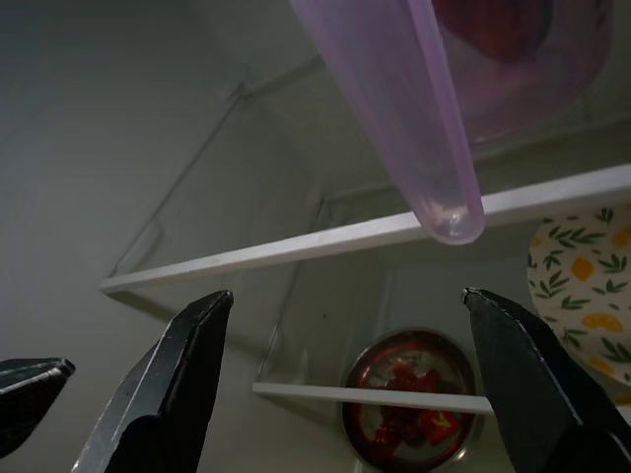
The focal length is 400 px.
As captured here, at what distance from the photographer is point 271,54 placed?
429 mm

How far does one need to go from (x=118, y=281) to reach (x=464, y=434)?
0.354 meters

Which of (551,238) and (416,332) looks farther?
(416,332)

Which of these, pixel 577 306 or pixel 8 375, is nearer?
pixel 8 375

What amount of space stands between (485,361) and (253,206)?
36.2 centimetres

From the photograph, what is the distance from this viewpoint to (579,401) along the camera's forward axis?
6.7 centimetres

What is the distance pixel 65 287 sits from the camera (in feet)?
0.941

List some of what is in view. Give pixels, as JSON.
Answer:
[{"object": "purple jug", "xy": [413, 108]}]

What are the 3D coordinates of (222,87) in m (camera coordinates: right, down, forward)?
(-0.103, -0.155, 0.435)

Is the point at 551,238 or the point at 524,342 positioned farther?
the point at 551,238

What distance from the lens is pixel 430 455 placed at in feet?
1.406

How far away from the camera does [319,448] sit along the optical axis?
450 mm

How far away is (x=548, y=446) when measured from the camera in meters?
0.071

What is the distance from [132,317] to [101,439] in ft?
0.933

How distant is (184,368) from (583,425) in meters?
0.069

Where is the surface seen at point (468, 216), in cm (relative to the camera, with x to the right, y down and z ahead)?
(4.4, -0.4, 11.6)

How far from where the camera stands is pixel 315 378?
46.2 centimetres

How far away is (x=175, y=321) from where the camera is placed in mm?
86
